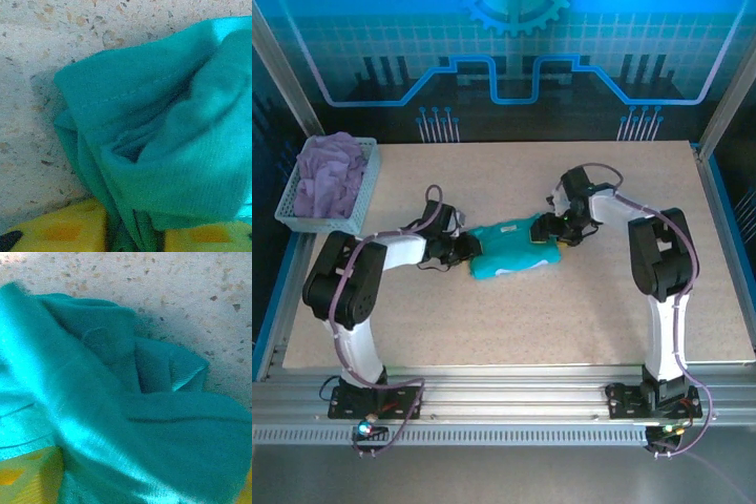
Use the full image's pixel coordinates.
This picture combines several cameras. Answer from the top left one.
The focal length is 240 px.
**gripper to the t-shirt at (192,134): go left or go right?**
Right

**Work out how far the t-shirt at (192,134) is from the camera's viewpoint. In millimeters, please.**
Approx. 61 millimeters

